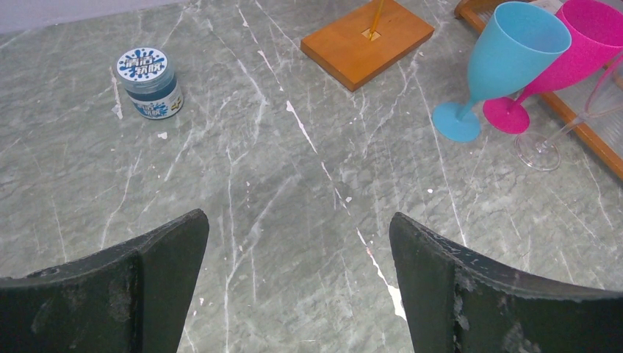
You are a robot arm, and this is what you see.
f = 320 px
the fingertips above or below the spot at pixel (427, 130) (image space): Below
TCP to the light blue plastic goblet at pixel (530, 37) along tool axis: 11.3 inches
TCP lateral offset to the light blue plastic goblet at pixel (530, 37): Right by 10.4 inches
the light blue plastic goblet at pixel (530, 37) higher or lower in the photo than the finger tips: Higher
